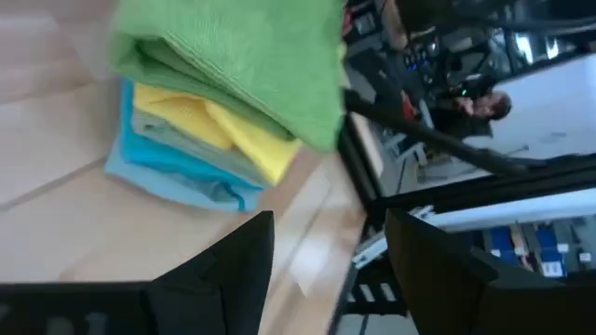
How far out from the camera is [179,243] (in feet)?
0.736

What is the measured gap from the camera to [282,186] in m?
0.355

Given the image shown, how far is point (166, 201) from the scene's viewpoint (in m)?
0.224

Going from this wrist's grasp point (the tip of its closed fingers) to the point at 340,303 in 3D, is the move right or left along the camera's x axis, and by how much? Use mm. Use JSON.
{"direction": "right", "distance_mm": 42}

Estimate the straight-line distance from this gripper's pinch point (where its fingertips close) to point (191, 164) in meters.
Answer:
0.128

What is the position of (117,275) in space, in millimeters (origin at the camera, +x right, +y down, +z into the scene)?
(-113, 65, 184)

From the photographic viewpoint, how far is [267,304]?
0.284 m

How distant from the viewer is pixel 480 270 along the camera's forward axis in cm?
6.2

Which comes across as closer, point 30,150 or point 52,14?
point 30,150

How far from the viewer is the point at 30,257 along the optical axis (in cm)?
15.2

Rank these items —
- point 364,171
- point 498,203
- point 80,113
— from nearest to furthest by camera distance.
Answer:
point 80,113
point 498,203
point 364,171

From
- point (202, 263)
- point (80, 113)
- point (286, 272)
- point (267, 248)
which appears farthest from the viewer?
point (286, 272)

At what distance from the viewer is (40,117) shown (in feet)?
0.559

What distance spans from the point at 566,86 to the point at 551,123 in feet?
1.012

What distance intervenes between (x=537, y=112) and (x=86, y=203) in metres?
3.233

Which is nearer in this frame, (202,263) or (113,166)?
(202,263)

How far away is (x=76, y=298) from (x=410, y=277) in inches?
3.10

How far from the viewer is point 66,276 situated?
6.41 inches

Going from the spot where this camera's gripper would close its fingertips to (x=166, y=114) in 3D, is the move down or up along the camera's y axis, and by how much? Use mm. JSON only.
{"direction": "up", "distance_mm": 52}

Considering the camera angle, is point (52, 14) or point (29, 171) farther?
point (52, 14)

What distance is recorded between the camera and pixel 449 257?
68 millimetres

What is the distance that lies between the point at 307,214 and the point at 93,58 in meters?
0.270

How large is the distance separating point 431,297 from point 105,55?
248mm

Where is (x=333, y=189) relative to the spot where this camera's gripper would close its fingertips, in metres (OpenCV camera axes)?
(0.041, 0.009, 0.356)

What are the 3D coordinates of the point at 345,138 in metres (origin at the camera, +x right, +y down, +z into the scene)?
(0.073, -0.054, 0.500)

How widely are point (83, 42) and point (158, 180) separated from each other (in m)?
0.106

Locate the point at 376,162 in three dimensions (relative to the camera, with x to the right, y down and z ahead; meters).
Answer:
(0.147, -0.017, 0.582)
